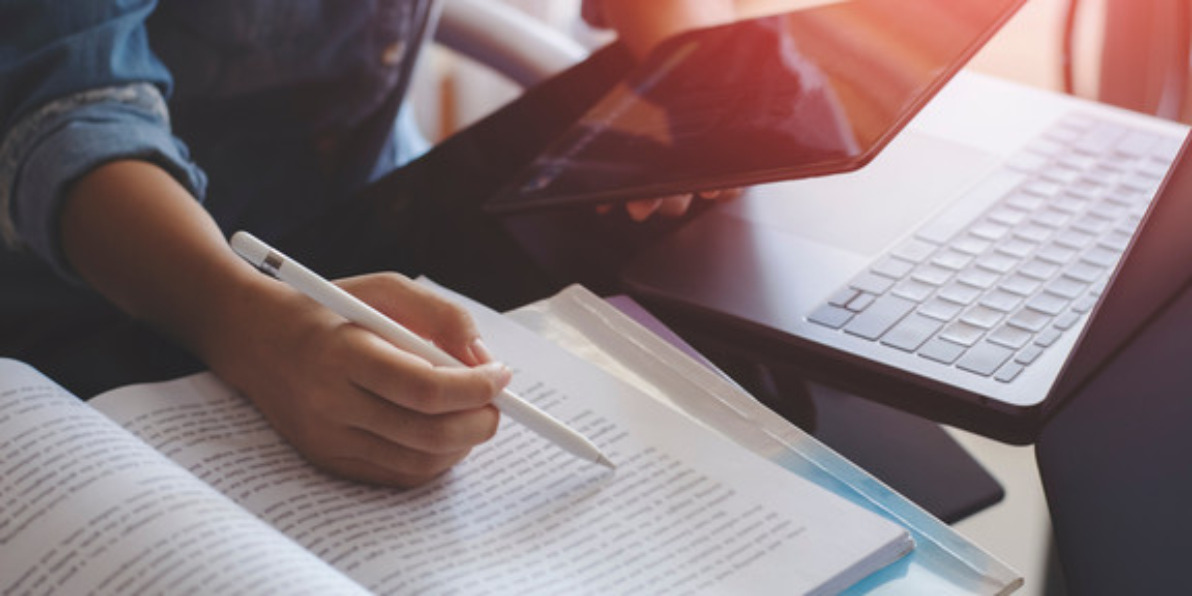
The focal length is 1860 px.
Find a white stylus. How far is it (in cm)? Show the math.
Position in the image: (402, 340)
Edges: (232, 236), (609, 464)
Size in pixels = √((609 - 232)² + (464 - 236)²) = 441 px
Physical size ≈ 16.7 cm
Depth = focal length · physical size / size in pixels = 1860 · 16.7 / 441 = 70.4 cm
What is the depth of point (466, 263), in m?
0.875
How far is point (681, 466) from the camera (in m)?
0.705
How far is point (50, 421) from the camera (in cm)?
66.4
